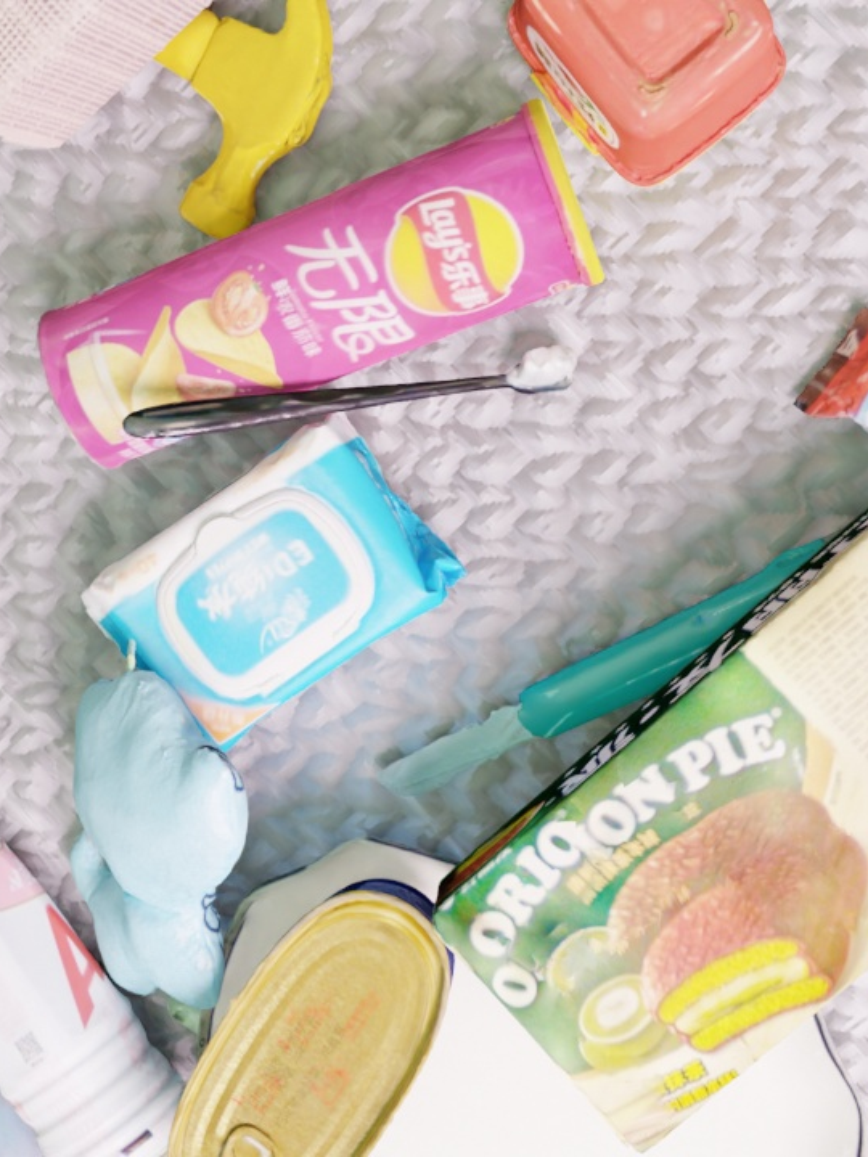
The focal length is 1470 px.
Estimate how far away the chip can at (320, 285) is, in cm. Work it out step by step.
Edges: (49, 389), (571, 189)
True size across the view ≈ 21.7 cm
Size in the image = √((571 - 49)² + (389 - 189)²) = 559 px
Depth = focal length × true size / size in the image = 1470 × 21.7 / 559 = 57.1 cm
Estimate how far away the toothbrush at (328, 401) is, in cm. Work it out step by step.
Edges: (125, 433), (574, 364)
True size across the view ≈ 17.3 cm
Size in the image = √((574 - 125)² + (433 - 364)²) = 454 px
Depth = focal length × true size / size in the image = 1470 × 17.3 / 454 = 56.0 cm
